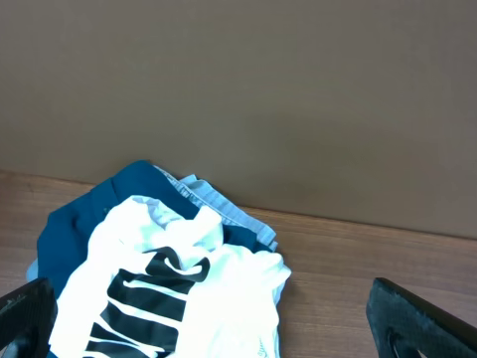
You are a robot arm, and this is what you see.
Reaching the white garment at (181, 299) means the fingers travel thirty-four millimetres left, one hundred eighty-four millimetres down and one hundred seventy-three millimetres forward.
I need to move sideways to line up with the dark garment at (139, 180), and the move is ninety-seven millimetres left.
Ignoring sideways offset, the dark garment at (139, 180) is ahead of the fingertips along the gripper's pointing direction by three hundred seven millimetres.
